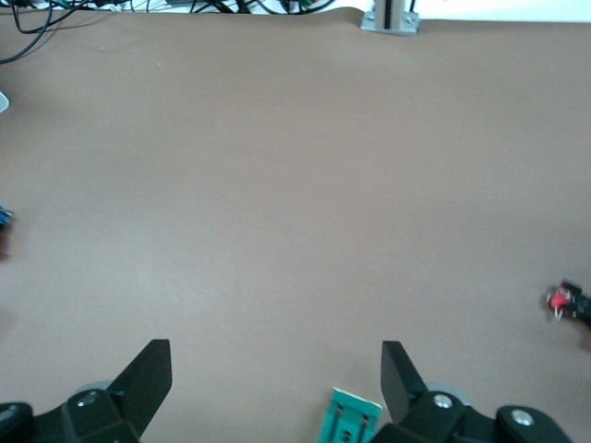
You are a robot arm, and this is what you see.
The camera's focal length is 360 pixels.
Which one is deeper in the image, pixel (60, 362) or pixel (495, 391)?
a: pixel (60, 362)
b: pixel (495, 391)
a
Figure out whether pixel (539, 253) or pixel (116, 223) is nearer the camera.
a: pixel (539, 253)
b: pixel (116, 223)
a
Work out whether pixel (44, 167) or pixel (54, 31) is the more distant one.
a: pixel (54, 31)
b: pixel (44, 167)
a
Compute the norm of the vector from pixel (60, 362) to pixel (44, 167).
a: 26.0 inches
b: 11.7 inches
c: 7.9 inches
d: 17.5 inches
b
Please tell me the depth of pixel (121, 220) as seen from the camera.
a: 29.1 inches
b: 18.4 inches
b
